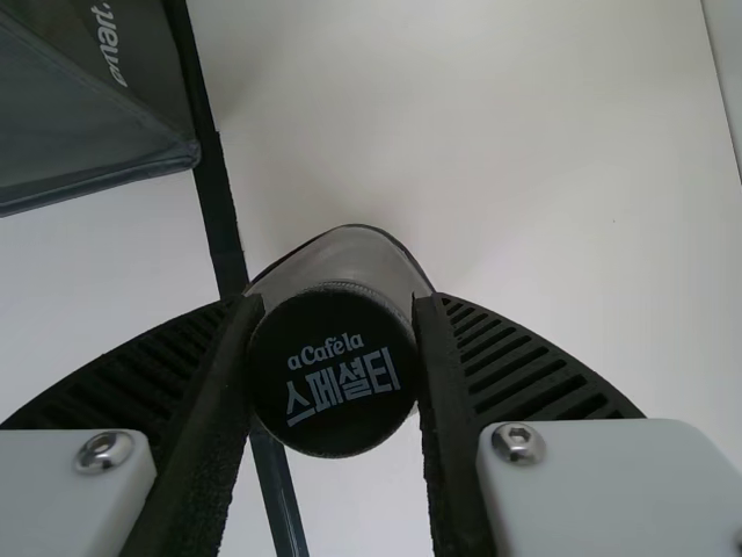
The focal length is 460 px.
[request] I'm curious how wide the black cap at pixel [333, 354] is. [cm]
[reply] Just about 3.6 cm.
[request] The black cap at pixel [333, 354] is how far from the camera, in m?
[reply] 0.098 m.
